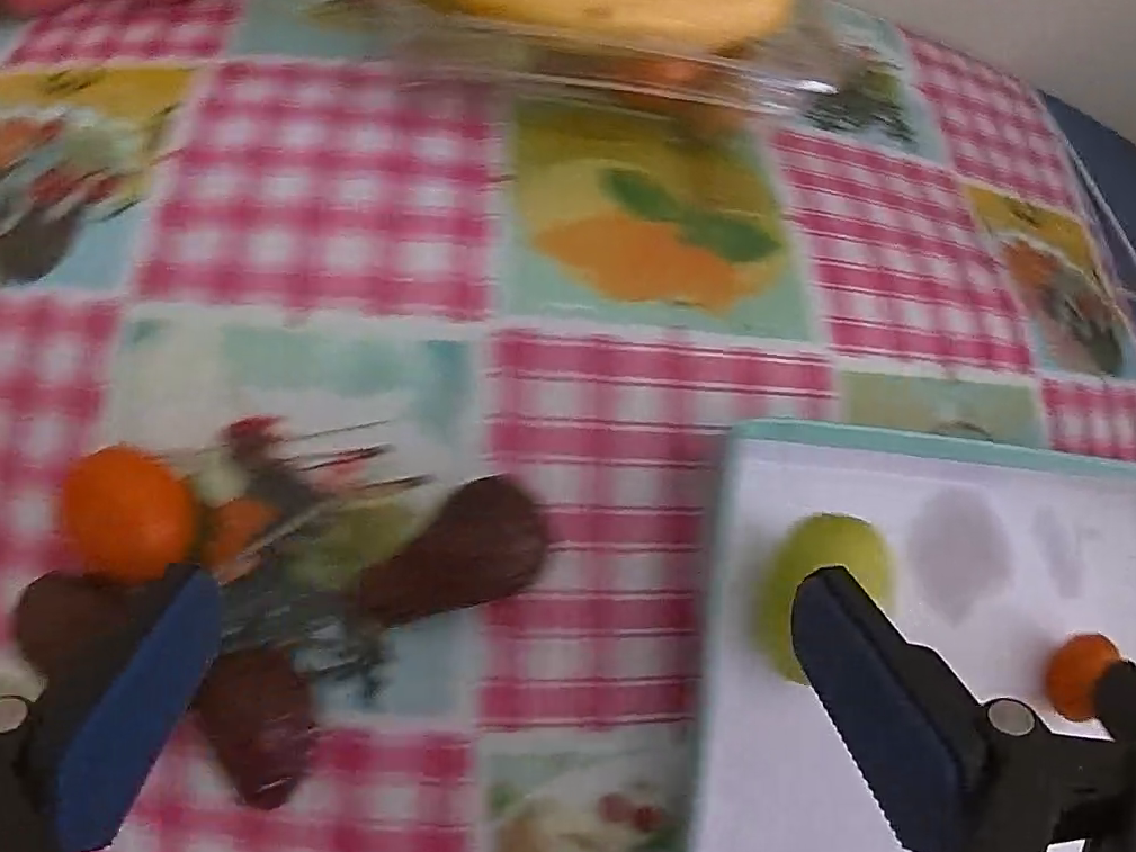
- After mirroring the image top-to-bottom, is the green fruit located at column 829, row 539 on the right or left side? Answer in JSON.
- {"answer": "right"}
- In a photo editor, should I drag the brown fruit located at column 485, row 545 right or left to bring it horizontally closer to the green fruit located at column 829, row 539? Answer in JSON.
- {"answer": "right"}
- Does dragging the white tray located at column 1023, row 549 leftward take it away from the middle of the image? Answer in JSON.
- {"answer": "no"}
